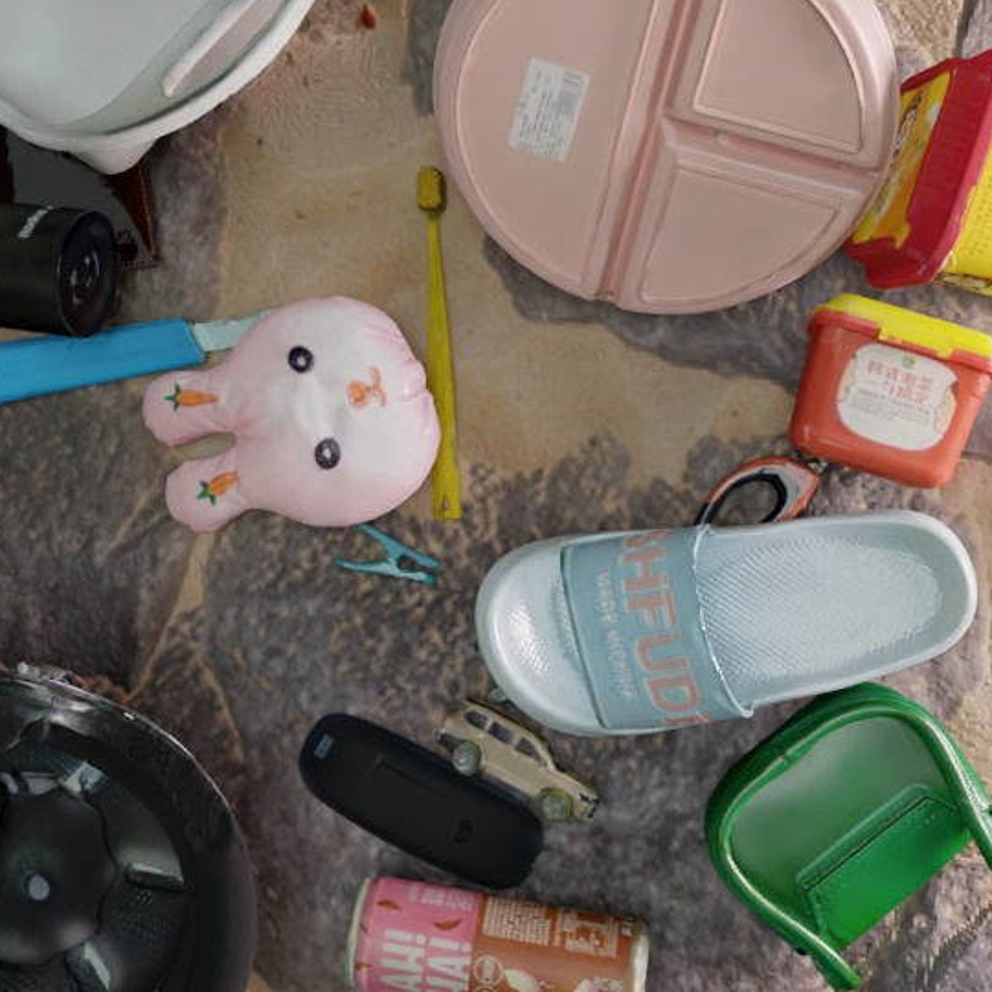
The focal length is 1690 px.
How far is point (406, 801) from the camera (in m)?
0.86
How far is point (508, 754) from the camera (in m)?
0.84
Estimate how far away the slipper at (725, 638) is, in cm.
82.3
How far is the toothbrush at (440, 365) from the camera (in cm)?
89.8
